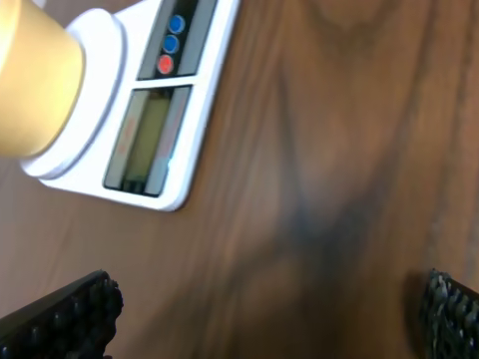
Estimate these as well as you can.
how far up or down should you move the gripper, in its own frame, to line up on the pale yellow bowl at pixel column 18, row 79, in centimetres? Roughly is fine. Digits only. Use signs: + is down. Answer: -4
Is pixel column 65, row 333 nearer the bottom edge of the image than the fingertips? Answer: yes
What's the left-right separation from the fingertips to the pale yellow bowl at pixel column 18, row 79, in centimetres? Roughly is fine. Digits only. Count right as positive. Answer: -15
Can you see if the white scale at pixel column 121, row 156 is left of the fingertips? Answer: yes
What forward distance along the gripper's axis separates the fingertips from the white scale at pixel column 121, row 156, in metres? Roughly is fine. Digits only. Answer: 0.12
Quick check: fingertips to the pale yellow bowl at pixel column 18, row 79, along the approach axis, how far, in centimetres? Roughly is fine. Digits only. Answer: 12
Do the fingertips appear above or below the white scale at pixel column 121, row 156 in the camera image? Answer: below
